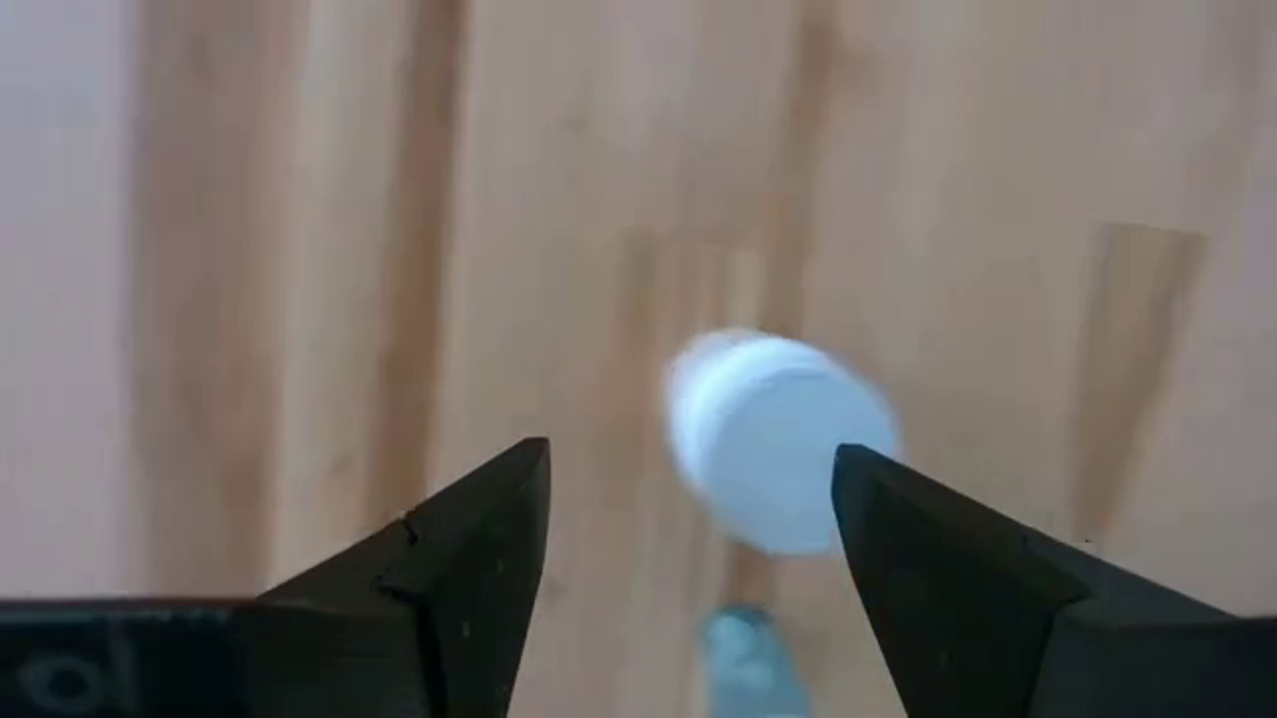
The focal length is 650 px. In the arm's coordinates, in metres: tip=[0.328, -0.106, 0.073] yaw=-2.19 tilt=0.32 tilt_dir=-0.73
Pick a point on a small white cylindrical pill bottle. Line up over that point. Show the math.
Small white cylindrical pill bottle: pixel (779, 443)
Going straight down, the gripper lands at: (685, 449)
Error right in the picture: about 0.020 m
Error up in the picture: about 0.001 m
Picture right, in the arm's axes = (cos(yaw), sin(yaw)) = (cos(-2.19), sin(-2.19)) = (-0.580, -0.814)
Picture up, in the arm's axes = (-sin(yaw), cos(yaw)) = (0.814, -0.580)
Move = error right * picture right + error up * picture up = 0.020 * (-0.580, -0.814) + 0.001 * (0.814, -0.580) = (-0.011, -0.017) m
Target = tip + move = (0.328, -0.106) + (-0.011, -0.017) = (0.317, -0.123) m
Length of the move = sqrt((-0.011)^2 + (-0.017)^2) = 0.02025 m
Lined up before moving (within 0.02 m)? 0.02025 >= 0.02, so no
